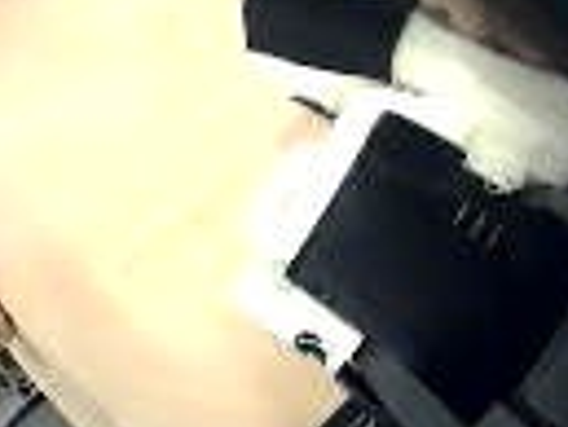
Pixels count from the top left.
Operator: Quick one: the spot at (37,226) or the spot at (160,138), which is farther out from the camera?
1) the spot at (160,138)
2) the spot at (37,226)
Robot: 2
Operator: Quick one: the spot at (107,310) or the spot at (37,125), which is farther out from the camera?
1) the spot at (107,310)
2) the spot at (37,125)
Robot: 1
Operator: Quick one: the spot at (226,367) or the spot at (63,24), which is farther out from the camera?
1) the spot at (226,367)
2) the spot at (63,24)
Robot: 1
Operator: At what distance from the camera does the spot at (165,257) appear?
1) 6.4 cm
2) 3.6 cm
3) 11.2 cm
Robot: 3
